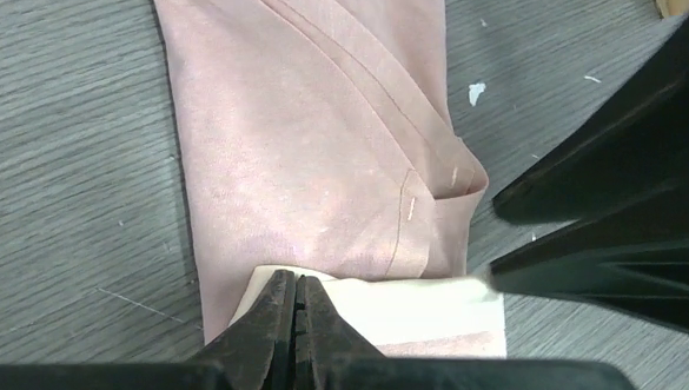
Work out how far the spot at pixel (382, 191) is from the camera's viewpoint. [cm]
16.7 centimetres.
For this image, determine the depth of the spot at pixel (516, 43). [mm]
211 millimetres.
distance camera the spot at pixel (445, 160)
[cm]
17.8 centimetres.
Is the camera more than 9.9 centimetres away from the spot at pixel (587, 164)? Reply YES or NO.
YES.
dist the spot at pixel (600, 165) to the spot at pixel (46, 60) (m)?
0.158 metres.
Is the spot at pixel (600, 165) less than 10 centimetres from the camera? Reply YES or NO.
NO.
